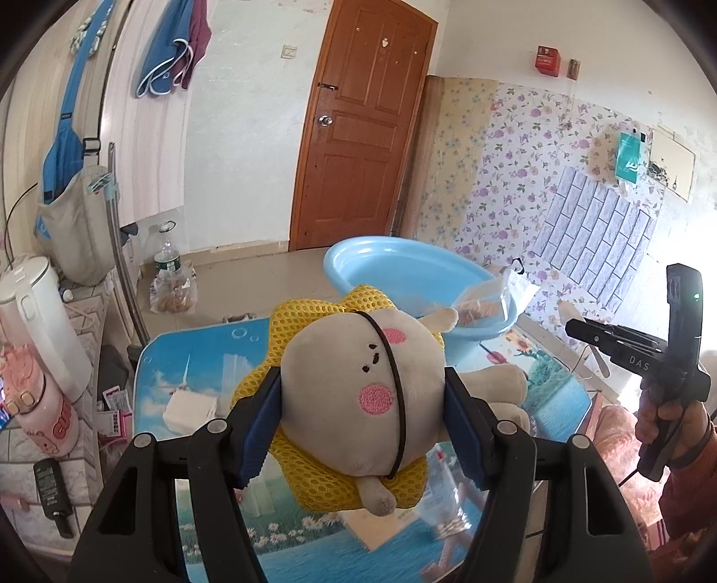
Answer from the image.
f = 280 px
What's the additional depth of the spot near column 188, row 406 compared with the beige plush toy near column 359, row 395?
The spot near column 188, row 406 is 0.102 meters farther back.
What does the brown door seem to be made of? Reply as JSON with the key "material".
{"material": "wood"}
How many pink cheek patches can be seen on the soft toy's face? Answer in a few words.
two pink patches
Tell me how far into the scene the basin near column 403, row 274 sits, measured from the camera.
Depth: 0.443 meters.
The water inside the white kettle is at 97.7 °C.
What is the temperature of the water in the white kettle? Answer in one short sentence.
The water in the white kettle is at 97.7 °C.
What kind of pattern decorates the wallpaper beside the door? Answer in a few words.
purple floral pattern
